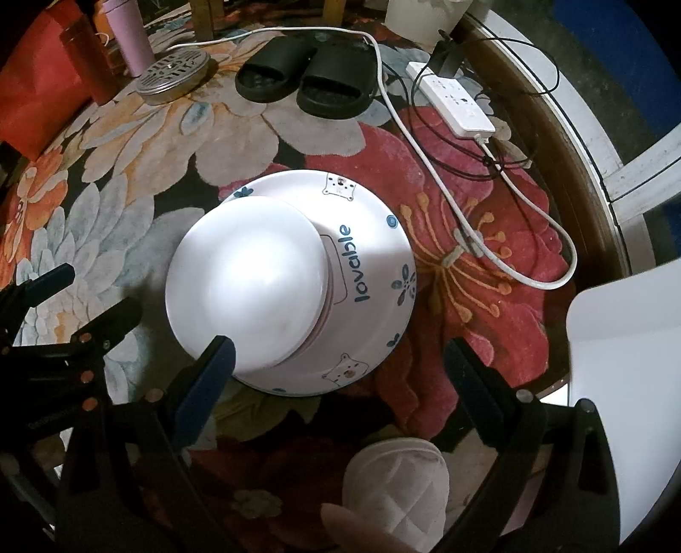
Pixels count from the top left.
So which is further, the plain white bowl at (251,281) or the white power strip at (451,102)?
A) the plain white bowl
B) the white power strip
B
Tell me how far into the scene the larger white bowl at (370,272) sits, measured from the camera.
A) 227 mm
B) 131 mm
A
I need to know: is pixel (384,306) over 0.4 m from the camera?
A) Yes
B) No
B
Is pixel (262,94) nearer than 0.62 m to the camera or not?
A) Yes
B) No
A
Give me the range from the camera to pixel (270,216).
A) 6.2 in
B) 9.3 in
A
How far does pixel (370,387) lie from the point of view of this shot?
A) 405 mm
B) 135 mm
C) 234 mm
C
